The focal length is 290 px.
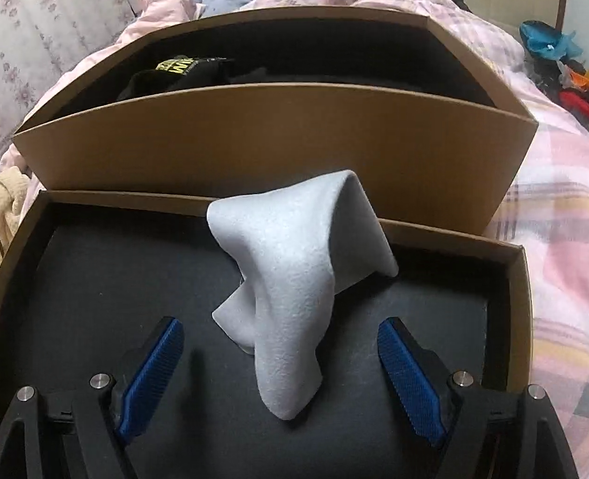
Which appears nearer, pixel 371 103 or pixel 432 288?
pixel 371 103

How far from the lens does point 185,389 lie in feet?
0.362

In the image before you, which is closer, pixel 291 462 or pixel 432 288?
pixel 291 462

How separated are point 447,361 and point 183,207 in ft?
0.509

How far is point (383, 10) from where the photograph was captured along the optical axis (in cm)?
19.0

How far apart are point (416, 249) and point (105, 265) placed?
18.2 centimetres

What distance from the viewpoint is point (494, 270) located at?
0.400 feet

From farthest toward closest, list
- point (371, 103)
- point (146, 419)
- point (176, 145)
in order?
point (176, 145) > point (371, 103) > point (146, 419)

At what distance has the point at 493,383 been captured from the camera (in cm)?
9.3

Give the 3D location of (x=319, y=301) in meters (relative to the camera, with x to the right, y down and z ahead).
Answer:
(0.007, 0.017, 0.079)

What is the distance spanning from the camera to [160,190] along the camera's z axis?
0.157 m

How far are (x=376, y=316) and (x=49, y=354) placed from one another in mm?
197

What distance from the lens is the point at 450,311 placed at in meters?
0.119

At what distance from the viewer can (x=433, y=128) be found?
3.58 inches

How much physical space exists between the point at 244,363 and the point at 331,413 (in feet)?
0.144

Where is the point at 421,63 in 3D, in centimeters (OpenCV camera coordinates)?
(12.5, -17.0, 22.0)

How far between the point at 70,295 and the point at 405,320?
0.654 ft

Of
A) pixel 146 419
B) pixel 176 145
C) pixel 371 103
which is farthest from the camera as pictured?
pixel 176 145

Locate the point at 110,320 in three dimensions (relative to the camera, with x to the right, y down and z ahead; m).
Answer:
(-0.103, 0.045, 0.133)

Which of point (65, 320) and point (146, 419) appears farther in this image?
point (65, 320)

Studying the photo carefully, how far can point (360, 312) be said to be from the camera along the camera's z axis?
12.5 cm

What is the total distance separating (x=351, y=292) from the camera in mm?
131

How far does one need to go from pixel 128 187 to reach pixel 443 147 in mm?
176
